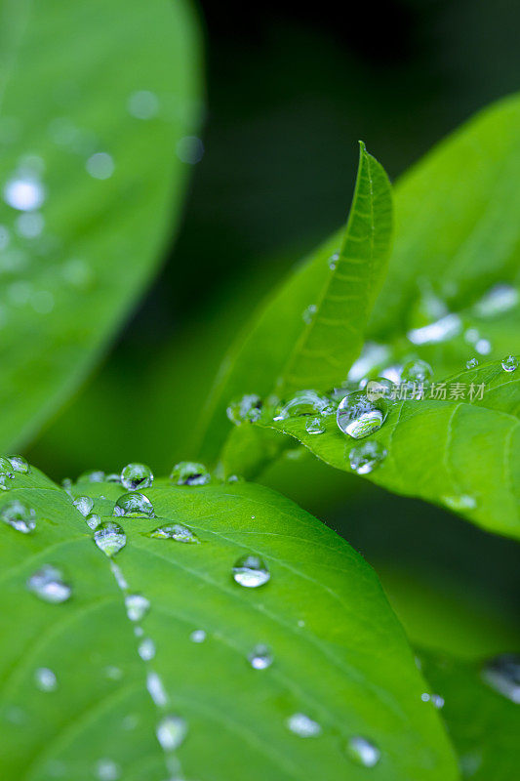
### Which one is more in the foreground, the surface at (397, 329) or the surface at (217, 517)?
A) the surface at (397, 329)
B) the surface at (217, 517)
B

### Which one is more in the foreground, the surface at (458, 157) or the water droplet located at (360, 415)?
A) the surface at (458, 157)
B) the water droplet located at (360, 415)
B

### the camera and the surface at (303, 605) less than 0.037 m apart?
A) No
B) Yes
A

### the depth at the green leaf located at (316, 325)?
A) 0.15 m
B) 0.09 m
B

